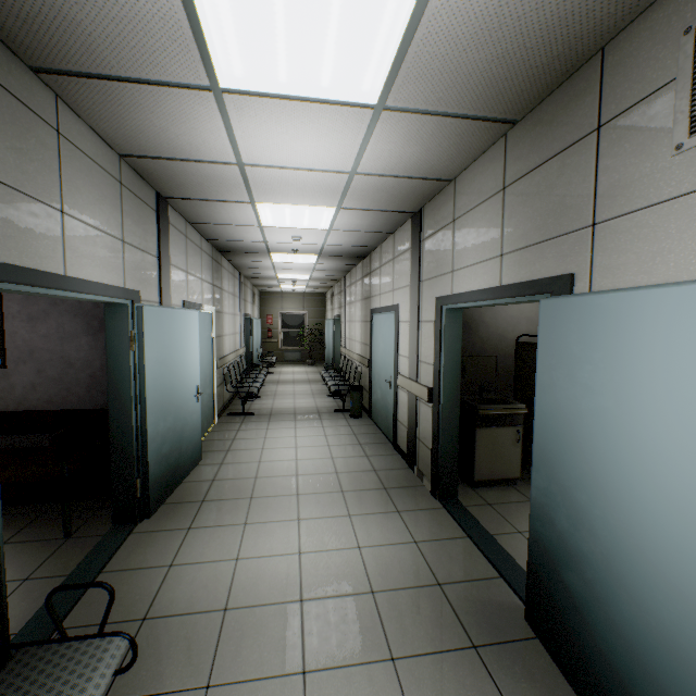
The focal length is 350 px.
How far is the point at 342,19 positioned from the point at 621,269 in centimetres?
175

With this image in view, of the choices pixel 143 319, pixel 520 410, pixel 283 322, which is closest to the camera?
pixel 143 319

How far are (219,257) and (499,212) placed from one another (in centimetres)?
580

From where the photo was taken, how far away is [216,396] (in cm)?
676

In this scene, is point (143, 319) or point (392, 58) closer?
point (392, 58)

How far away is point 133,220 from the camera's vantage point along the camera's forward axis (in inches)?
126

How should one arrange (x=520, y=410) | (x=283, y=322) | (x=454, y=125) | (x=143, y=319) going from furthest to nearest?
(x=283, y=322)
(x=520, y=410)
(x=143, y=319)
(x=454, y=125)

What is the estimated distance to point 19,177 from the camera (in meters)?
1.87

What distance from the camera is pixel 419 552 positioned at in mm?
2898

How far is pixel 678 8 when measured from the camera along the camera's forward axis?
4.66 ft

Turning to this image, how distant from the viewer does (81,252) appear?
241cm

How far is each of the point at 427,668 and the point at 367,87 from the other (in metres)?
3.33

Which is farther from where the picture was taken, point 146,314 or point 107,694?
point 146,314

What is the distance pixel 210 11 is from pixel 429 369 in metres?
3.40

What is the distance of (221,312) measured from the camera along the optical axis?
23.6 feet

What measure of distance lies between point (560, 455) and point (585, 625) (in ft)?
2.63

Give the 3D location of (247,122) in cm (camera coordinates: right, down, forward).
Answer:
(-70, -157, 242)

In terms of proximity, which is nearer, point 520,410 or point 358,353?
point 520,410

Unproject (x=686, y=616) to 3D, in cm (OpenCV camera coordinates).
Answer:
(120, 95, 123)

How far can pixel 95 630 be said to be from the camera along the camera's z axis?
2.15 m

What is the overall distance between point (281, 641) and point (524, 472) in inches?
142

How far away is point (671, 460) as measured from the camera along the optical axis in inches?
50.7

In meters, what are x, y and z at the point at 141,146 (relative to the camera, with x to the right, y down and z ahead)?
(-1.63, -1.60, 2.76)
